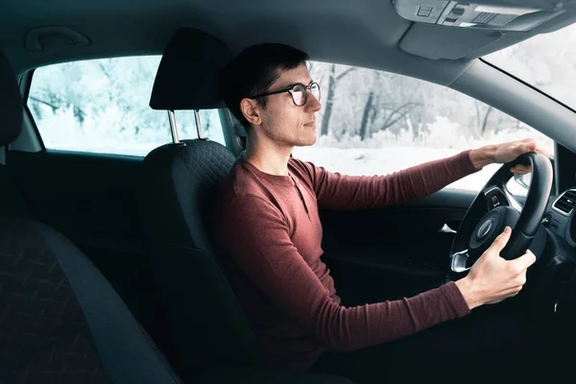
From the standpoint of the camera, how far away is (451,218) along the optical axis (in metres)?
2.18

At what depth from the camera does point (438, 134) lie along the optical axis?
2250mm

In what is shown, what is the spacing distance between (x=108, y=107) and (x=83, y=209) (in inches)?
19.2

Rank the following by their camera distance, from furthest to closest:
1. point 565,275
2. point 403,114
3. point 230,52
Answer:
point 403,114 > point 230,52 > point 565,275

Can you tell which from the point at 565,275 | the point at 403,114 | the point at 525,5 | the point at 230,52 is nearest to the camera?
the point at 525,5

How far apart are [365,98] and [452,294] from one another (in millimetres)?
1174

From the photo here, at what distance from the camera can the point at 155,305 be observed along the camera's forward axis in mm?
2275

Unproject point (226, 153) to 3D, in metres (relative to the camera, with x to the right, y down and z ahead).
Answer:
(-0.21, -0.13, 1.86)

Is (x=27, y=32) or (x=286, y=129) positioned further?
(x=27, y=32)

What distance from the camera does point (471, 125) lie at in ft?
6.73

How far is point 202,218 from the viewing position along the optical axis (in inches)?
59.4

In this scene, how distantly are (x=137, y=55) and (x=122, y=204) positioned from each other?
26.7 inches

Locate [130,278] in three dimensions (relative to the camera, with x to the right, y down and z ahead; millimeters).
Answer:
(-677, 372, 2371)

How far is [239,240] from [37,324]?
552mm

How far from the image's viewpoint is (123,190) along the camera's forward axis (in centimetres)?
247

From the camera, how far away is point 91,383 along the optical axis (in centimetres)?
93

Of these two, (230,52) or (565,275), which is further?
(230,52)

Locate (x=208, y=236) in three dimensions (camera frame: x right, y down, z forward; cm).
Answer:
(-21, 12, 149)

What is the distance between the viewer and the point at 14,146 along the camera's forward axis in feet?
8.95

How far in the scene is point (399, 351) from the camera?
1.65 metres

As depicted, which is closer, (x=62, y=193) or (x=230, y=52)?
(x=230, y=52)

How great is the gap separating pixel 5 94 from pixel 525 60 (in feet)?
4.79

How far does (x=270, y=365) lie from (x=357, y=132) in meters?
1.15
